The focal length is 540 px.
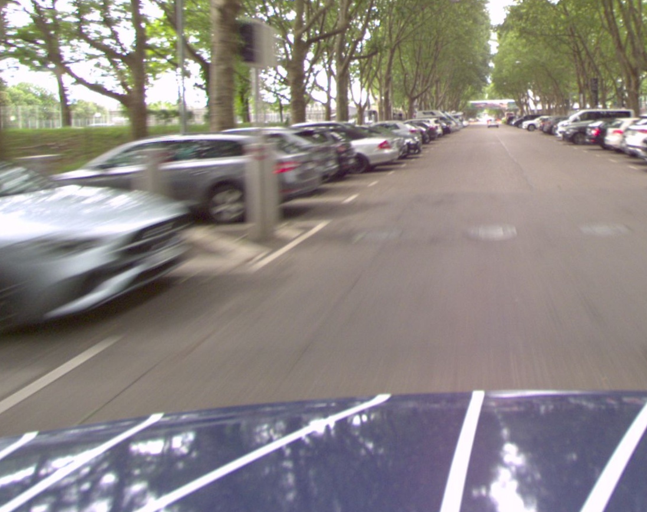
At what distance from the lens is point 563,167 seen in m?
12.1

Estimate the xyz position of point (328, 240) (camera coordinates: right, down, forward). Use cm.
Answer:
(16, -21, 801)

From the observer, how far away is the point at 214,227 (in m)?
9.35

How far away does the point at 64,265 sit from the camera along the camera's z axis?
16.5ft

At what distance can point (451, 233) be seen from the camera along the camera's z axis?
25.7 ft

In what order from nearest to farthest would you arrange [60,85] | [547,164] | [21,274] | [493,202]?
[21,274], [493,202], [547,164], [60,85]

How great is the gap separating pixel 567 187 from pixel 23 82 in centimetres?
4591

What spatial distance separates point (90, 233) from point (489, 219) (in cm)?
563

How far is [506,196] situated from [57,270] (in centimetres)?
641

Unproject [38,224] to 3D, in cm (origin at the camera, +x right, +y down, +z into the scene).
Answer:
(-219, -33, 531)

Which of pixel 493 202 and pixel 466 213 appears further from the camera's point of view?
pixel 493 202

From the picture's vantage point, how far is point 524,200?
8308 mm

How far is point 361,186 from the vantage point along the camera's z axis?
13933 millimetres

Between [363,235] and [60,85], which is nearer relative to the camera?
[363,235]

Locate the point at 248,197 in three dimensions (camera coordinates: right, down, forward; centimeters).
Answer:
(-87, -78, 760)

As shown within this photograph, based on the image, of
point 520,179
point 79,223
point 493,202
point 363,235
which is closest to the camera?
point 79,223

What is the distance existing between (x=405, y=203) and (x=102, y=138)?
24.3m

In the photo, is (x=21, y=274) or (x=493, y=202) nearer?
(x=21, y=274)

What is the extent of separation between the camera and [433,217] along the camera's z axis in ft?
29.3

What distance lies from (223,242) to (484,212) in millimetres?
4186

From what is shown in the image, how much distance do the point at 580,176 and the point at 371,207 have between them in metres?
4.57

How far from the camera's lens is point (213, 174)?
9.22 meters

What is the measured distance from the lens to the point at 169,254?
587 centimetres
